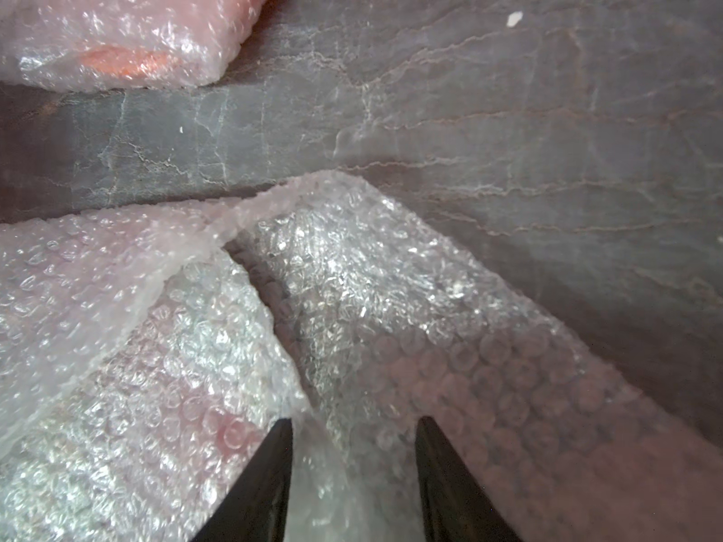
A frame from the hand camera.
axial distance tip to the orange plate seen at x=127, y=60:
0.112 metres
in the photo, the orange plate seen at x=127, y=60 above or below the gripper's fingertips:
above
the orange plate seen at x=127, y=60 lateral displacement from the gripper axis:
left by 0.111 metres
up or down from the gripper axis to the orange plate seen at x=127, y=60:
up
